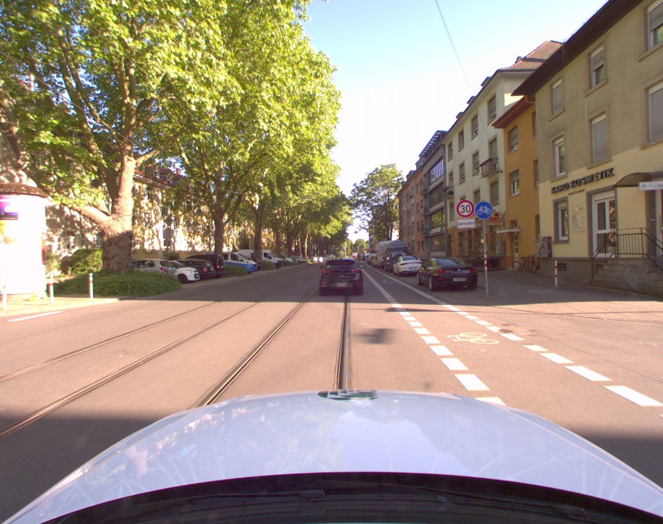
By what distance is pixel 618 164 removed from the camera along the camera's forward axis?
12828 mm

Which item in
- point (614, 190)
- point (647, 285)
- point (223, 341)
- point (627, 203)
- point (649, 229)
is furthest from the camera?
point (614, 190)

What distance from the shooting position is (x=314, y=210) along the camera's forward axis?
63439 millimetres

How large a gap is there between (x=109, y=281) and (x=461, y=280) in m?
14.4

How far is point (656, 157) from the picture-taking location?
36.8 ft

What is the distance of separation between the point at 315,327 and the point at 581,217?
1368 cm

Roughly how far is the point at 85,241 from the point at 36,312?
24057mm

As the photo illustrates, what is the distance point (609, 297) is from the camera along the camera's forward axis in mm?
10288

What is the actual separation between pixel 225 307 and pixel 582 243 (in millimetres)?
14675

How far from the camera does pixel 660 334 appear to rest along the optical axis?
649cm

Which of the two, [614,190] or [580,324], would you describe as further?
[614,190]

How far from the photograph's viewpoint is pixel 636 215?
39.8 ft

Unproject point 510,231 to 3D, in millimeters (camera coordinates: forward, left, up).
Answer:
(23207, -11773, 1951)

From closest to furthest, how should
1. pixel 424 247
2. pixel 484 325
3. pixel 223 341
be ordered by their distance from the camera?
pixel 223 341
pixel 484 325
pixel 424 247

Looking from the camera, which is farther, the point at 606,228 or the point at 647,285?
the point at 606,228

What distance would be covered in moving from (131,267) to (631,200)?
68.9ft

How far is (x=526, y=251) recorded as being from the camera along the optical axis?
21.4 metres

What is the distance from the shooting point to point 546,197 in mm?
17669

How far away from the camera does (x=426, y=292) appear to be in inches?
580

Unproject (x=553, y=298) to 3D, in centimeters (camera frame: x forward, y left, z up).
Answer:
(1071, -670, -109)

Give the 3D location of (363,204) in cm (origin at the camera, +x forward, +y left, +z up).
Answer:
(7750, -697, 1231)

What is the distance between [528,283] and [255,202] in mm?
34888

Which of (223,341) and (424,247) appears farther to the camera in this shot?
(424,247)
